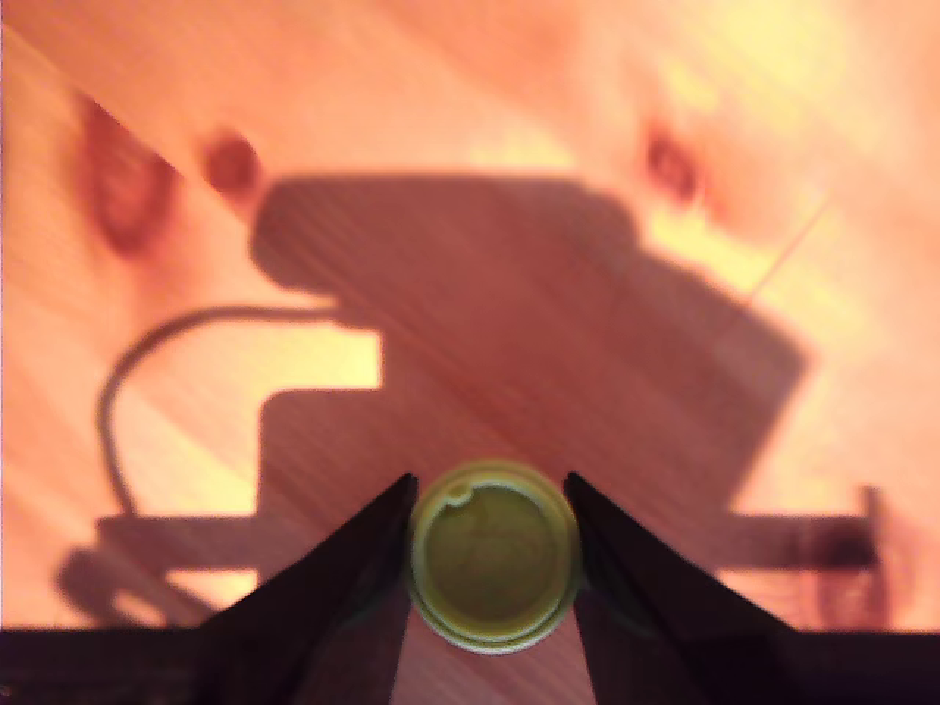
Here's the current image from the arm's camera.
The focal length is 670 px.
Query: What's the grasp width for the capsule @ [488, 555]? (in millimeters)
Result: 29 millimetres
